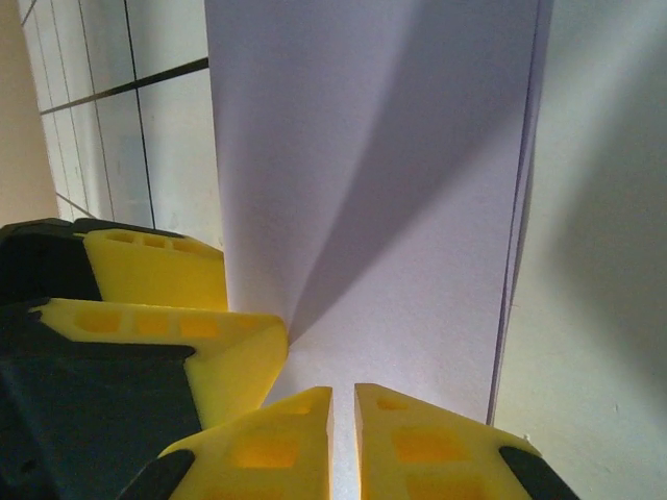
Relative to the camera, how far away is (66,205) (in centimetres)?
50.5

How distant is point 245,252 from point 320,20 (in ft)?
0.249

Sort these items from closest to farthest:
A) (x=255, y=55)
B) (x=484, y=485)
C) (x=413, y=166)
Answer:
(x=484, y=485) → (x=413, y=166) → (x=255, y=55)

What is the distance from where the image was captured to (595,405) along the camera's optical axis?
0.071 metres

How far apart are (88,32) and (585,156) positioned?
0.323 metres

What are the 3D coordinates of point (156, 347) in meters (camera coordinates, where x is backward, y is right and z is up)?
(-0.093, -0.040, -0.021)

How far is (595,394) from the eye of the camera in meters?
0.071

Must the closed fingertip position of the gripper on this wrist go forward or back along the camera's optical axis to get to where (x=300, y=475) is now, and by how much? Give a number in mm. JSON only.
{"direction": "back", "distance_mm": 35}

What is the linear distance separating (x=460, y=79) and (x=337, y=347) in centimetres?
8.0

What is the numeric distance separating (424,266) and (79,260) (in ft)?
0.382

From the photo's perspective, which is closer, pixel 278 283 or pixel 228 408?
pixel 228 408

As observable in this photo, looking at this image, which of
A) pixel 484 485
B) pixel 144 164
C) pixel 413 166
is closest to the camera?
pixel 484 485

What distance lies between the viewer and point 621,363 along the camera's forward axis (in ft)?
0.219

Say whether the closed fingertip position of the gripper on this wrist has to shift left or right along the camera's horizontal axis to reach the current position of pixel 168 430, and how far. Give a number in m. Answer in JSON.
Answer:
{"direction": "left", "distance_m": 0.040}

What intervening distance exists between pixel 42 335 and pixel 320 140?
0.080 m

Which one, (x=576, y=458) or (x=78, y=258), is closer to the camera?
(x=576, y=458)

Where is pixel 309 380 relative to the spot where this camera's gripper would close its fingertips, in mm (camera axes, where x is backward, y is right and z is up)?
(-46, -10, -8)

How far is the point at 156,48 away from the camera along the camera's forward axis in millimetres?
190

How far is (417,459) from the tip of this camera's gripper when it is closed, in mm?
26

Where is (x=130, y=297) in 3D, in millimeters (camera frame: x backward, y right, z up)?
(-149, -74, -16)

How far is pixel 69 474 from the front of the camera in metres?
0.091

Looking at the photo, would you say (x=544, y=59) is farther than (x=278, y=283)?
No

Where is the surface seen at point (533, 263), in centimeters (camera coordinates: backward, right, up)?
(-7.5, 3.7, -0.2)

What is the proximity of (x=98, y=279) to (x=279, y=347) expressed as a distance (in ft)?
0.230

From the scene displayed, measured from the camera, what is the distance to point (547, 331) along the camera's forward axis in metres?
0.075

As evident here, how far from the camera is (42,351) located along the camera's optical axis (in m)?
0.082

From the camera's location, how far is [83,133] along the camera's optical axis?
0.347 metres
